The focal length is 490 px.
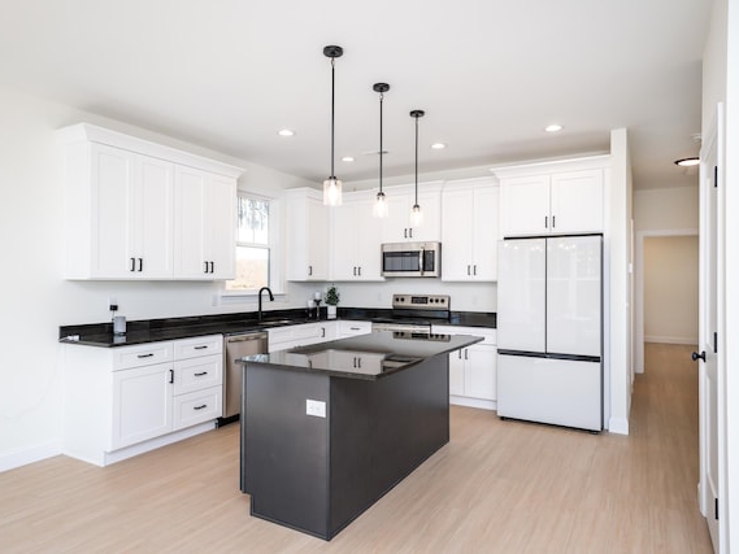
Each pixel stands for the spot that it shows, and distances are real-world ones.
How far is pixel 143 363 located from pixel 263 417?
1.43 metres

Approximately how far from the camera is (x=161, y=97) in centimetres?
359

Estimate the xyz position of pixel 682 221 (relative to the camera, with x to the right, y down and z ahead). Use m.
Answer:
(4.64, -0.83, 7.35)

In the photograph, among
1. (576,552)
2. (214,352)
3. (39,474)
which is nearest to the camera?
(576,552)

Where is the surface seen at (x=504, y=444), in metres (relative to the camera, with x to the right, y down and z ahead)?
(1.11, 1.38, 4.03)

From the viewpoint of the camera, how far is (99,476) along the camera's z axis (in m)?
3.27

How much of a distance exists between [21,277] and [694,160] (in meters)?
6.67

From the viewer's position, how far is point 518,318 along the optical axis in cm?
467

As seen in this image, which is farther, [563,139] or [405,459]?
[563,139]

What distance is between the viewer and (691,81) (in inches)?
133

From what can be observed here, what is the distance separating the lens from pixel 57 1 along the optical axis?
93.3 inches

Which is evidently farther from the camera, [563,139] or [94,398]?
[563,139]

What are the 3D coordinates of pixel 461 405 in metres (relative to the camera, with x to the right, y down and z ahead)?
(0.98, 1.38, 5.23)

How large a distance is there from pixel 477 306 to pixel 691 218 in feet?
13.4

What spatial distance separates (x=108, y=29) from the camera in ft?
8.61

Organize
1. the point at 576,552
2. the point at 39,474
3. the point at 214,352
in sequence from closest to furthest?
the point at 576,552 < the point at 39,474 < the point at 214,352

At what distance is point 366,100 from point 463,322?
8.85ft

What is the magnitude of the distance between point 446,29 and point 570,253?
2.50 m

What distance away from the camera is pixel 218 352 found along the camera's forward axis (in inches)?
169

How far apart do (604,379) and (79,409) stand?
173 inches

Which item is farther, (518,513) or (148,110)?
(148,110)

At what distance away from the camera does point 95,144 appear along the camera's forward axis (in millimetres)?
3608

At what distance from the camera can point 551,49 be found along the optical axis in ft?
9.58
